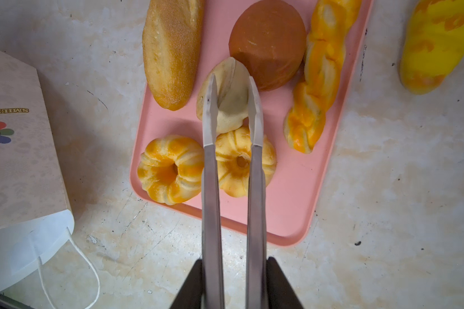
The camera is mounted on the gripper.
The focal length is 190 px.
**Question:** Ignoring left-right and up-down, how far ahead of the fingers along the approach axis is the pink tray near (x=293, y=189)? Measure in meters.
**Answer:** 0.15 meters

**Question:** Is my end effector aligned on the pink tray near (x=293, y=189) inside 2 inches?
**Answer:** no

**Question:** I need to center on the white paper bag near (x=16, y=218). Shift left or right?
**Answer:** left

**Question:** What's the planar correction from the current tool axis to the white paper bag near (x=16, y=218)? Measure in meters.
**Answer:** 0.22 meters to the left, 0.05 meters down

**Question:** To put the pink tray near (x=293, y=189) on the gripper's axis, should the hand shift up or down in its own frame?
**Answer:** down

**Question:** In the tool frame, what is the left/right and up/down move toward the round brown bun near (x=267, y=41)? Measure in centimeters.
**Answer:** 4 centimeters to the right, 11 centimeters up

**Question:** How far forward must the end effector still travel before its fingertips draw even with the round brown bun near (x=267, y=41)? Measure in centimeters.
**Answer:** 18 centimeters

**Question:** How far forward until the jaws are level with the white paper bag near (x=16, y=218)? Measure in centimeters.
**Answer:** 9 centimeters

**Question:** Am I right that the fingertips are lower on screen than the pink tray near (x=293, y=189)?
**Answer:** yes

